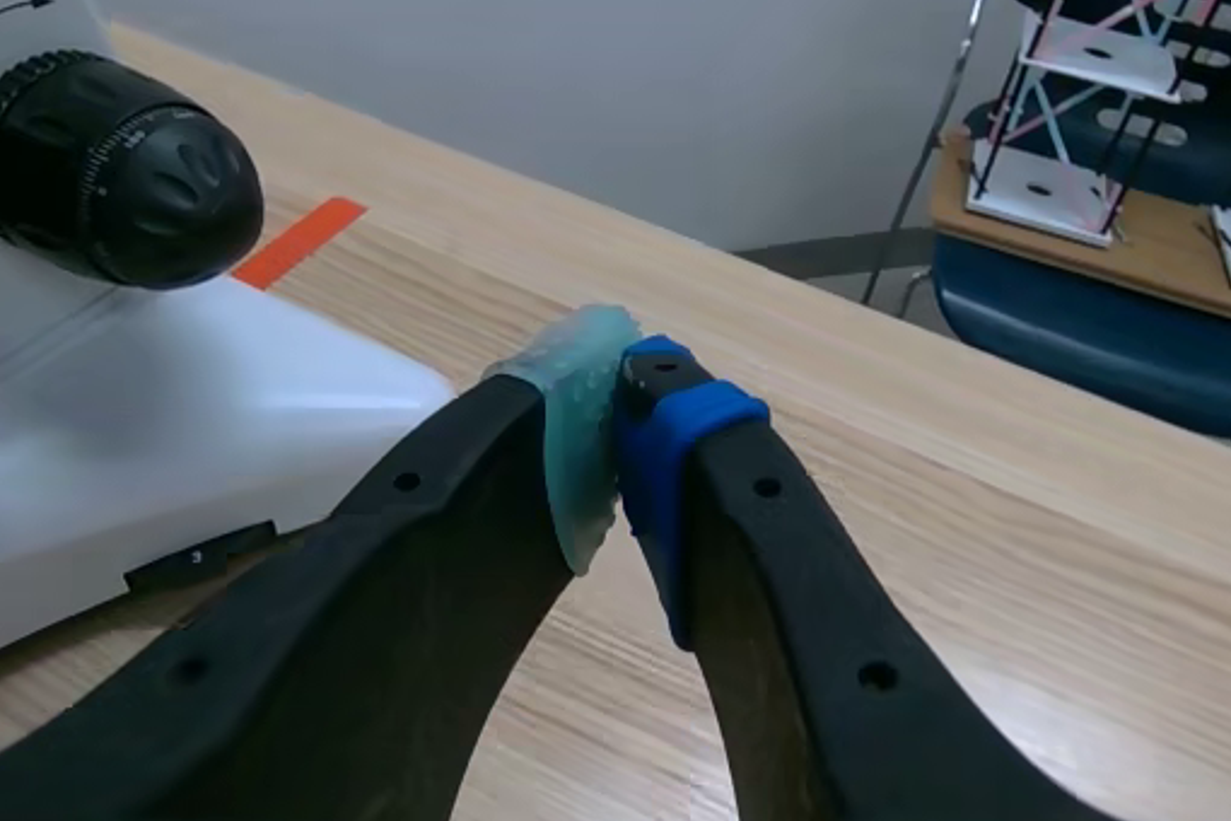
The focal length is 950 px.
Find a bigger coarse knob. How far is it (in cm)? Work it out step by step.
Position in the image: (27, 119)
Edges: (68, 271), (159, 82)
Size in pixels = √((159 − 68)² + (271 − 82)²) = 210 px
Physical size ≈ 5.4 cm
Depth = focal length × physical size / size in pixels = 950 × 5.4 / 210 = 24.4 cm
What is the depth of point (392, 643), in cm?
8.0
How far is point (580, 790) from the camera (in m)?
0.272
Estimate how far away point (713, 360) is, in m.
0.410
